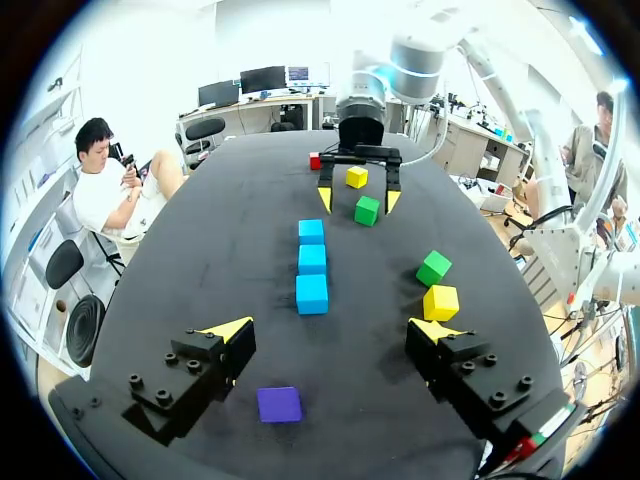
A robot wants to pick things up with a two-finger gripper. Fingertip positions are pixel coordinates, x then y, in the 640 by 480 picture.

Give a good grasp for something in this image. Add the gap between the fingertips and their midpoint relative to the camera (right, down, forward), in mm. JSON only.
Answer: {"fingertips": [[288, 299], [336, 298]], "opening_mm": 52, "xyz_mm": [-18, 58, 218]}

